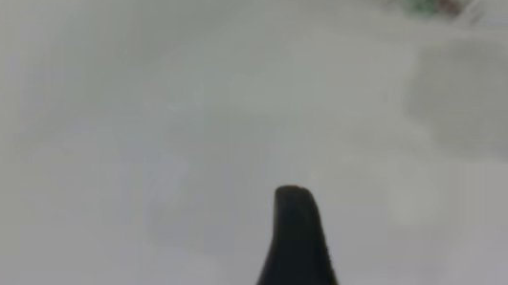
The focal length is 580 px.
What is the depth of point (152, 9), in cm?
40.2
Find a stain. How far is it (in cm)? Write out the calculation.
Pixel: (457, 96)
Opposite edges: (457, 41), (457, 155)
Apparent size = 155 − 41 = 114 px
Real size ≈ 5.9 cm
Distance from the camera = focal length × real size / apparent size = 580 × 5.9 / 114 = 30.0 cm
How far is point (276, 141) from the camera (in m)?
0.364
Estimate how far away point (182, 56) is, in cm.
39.4
